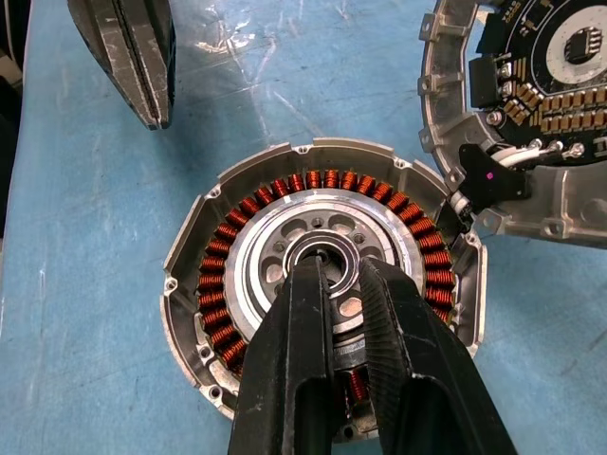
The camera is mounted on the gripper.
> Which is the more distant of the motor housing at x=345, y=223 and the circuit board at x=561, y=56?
motor housing
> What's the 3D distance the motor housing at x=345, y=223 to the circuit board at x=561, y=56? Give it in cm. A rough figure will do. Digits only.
7
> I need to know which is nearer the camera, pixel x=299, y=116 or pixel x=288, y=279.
pixel x=288, y=279
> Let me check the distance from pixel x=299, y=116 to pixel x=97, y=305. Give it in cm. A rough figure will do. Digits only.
12
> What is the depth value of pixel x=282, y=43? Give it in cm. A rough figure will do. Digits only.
22
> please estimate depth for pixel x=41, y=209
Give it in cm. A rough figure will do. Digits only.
18
